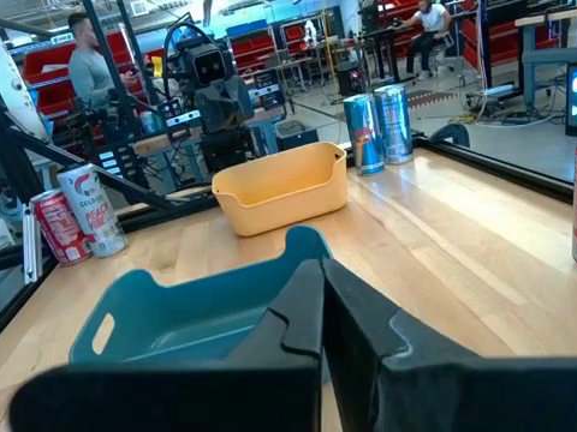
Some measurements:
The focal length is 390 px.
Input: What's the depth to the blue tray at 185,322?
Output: About 0.412 meters from the camera.
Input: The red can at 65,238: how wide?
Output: Best guess: 0.061 meters.
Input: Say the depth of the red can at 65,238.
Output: Estimated at 0.647 meters.
